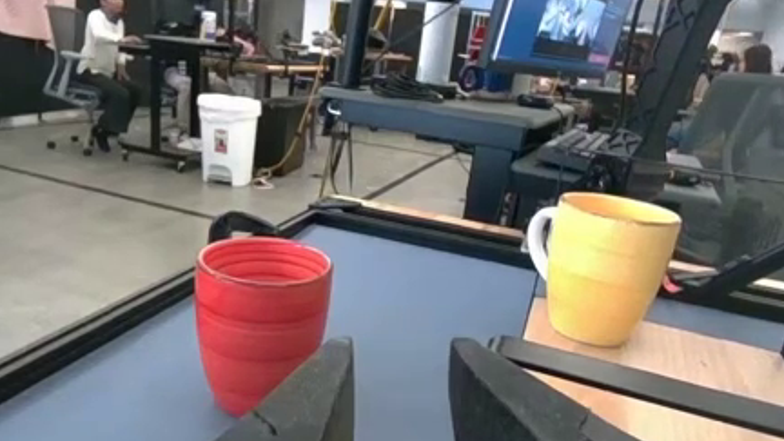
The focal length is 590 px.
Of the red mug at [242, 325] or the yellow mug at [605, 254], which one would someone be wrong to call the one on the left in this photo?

The yellow mug.

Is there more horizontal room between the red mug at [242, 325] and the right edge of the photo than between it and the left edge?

Yes.

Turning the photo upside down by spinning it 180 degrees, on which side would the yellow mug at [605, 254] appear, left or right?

Left.

